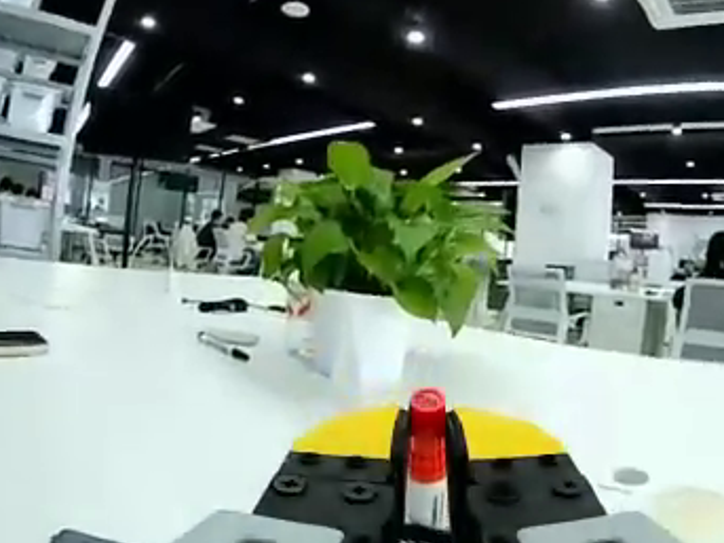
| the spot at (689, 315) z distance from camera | 202.6 centimeters |
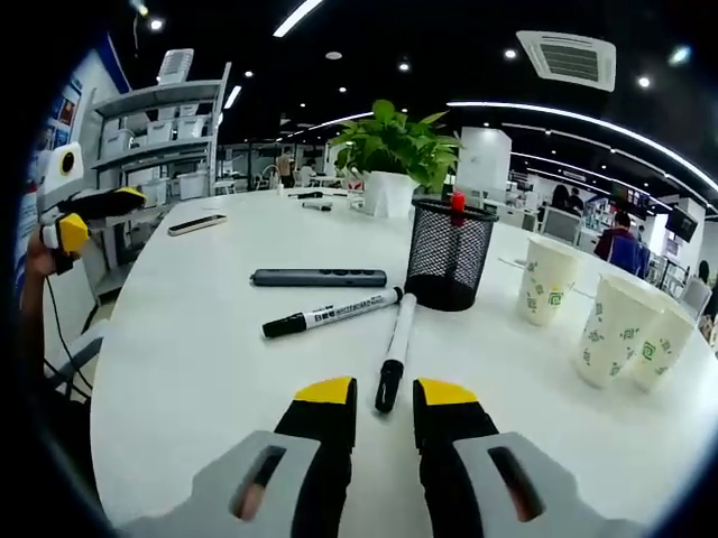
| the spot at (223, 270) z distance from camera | 25.7 centimeters |
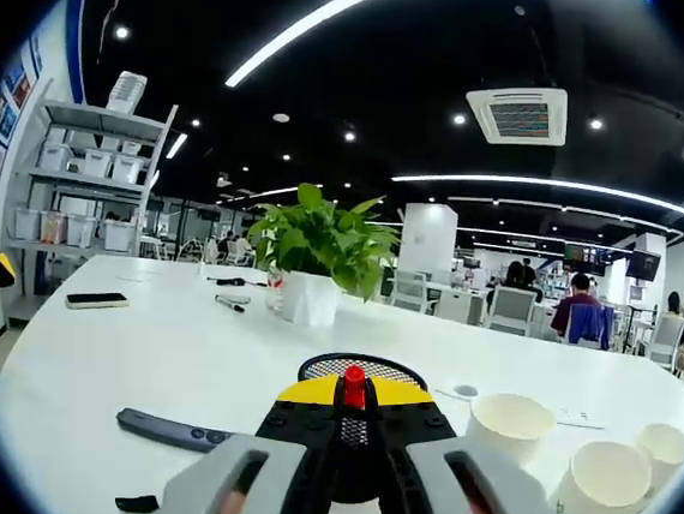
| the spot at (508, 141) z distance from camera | 214.7 centimeters |
